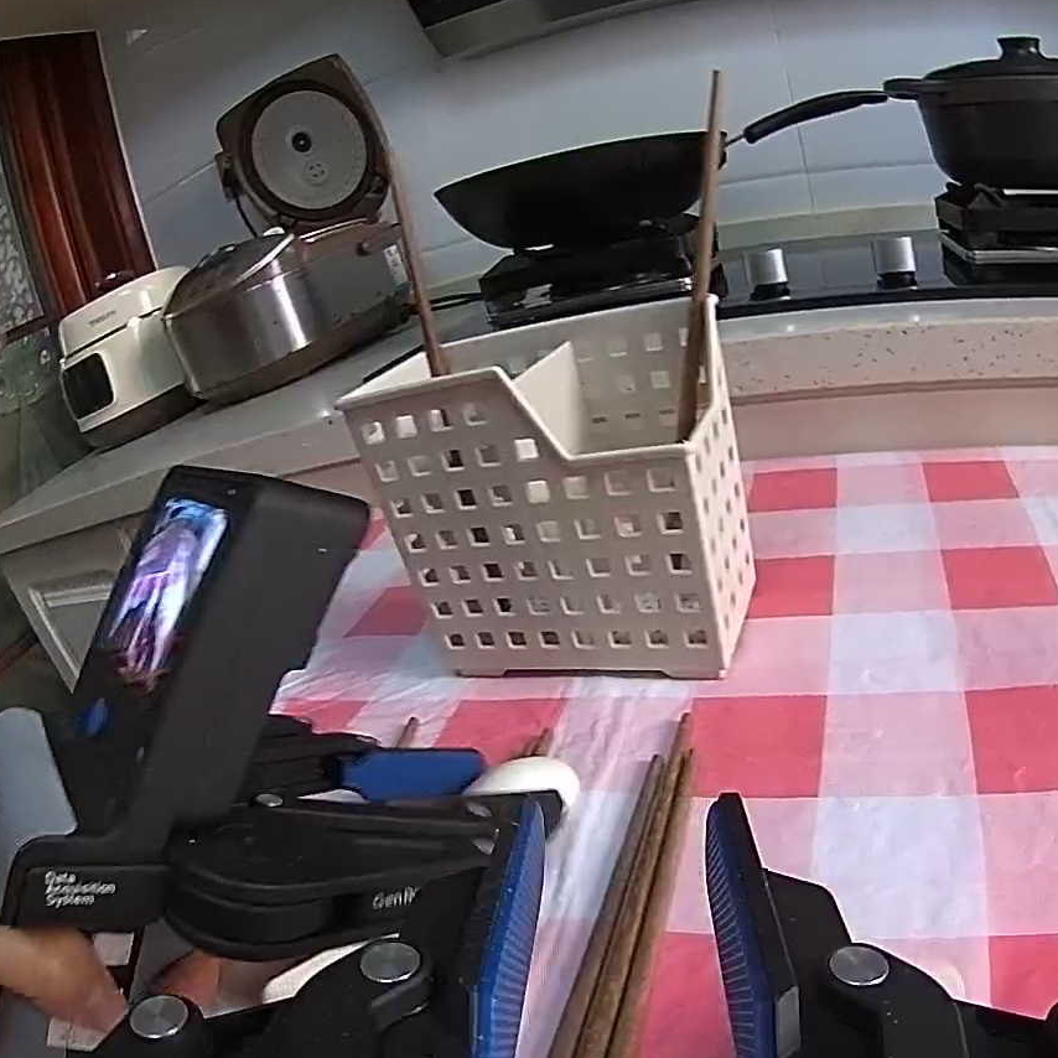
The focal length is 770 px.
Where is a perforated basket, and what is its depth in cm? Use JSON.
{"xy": [554, 523], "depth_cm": 30.7}
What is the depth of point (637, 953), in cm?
21.7
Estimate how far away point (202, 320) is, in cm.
75.3
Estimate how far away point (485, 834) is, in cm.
19.7
